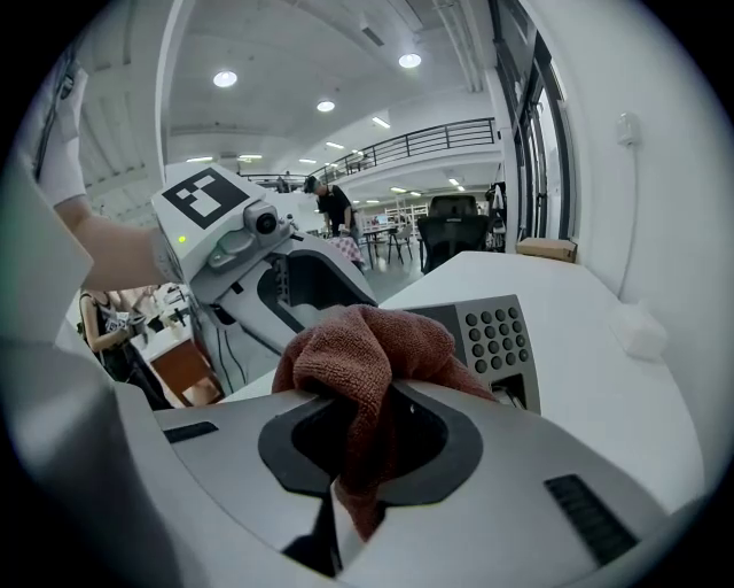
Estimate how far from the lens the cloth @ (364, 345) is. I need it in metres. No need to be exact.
The photo places the cloth @ (364, 345) at a depth of 0.07 m.
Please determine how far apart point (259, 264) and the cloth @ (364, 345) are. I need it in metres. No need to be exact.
Measured in 3D, the distance from point (259, 264) to the cloth @ (364, 345) is 0.11 m.
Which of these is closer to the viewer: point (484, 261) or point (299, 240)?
Between point (299, 240) and point (484, 261), the nearer to the camera turns out to be point (299, 240).
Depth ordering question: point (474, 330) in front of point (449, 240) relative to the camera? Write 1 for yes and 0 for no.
1
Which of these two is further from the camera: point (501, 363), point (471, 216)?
Between point (471, 216) and point (501, 363), the one that lies farther from the camera is point (471, 216).
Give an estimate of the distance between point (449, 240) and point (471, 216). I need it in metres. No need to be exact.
Straight-line distance, point (449, 240) to point (471, 216): 0.27 m.
